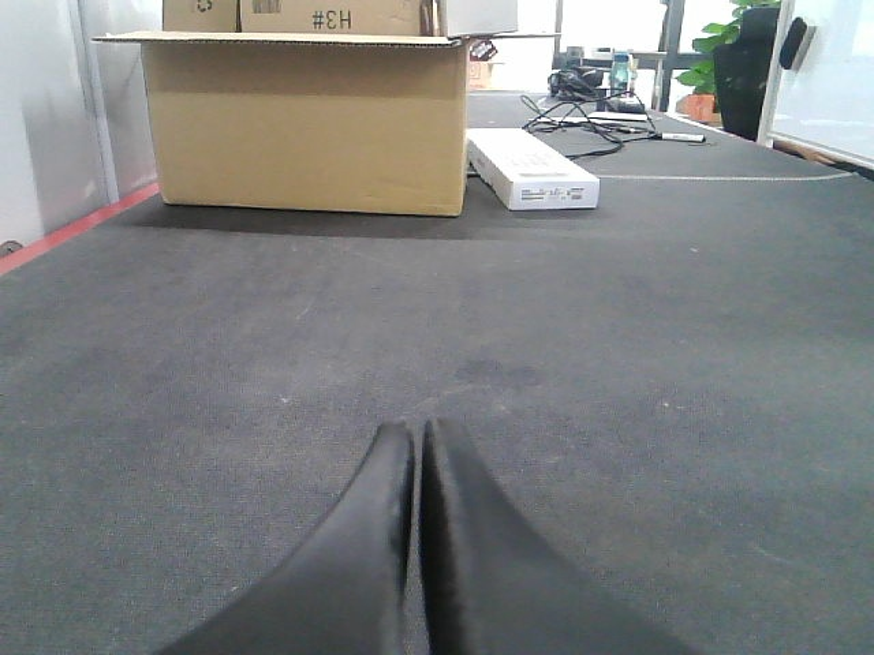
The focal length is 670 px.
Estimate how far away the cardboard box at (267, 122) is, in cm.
96.0
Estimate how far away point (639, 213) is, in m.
1.024
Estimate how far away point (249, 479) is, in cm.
40.6
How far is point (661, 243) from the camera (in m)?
0.877
